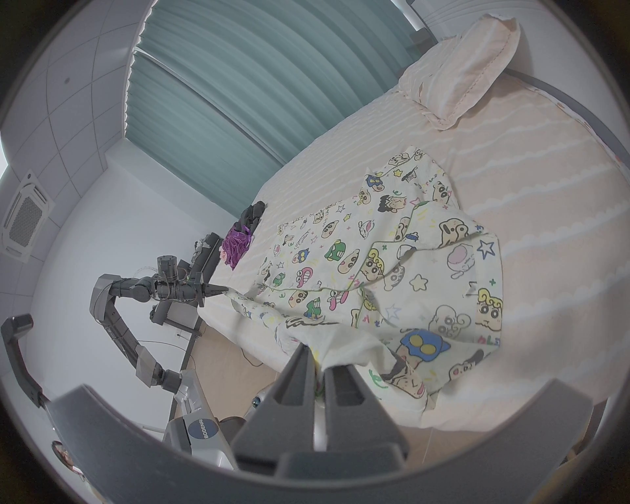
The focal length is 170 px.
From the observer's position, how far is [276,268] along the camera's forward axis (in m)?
0.49

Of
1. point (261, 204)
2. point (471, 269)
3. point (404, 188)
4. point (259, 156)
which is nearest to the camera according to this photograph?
point (471, 269)

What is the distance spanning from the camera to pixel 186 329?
2062 mm

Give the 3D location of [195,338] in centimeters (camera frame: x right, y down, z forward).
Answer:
(-190.5, 136.7, 217.4)

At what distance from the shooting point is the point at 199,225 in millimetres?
2452

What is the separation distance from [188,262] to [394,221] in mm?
3043

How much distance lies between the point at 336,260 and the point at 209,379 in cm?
197.6

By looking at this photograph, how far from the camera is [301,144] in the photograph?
1.55m

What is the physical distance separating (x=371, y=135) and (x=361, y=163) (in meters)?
0.19

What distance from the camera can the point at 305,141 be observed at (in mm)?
1516

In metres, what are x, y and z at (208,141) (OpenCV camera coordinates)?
(-1.273, -1.324, 1.604)

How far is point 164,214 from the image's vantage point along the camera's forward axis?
6.800 feet

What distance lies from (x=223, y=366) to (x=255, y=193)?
6.886 feet

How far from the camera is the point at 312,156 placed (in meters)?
0.98

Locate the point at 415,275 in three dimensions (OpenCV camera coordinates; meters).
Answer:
(0.133, 0.031, 0.204)

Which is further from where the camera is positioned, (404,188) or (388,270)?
(404,188)

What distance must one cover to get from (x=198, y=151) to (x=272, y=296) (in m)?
2.38

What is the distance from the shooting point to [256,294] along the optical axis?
0.50 meters

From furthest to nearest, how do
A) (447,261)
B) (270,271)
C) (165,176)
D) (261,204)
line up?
(165,176)
(261,204)
(270,271)
(447,261)

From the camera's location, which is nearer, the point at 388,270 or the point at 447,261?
the point at 447,261

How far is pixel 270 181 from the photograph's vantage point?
1.59m

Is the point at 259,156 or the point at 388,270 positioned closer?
the point at 388,270

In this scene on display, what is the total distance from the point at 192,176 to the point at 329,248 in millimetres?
2815
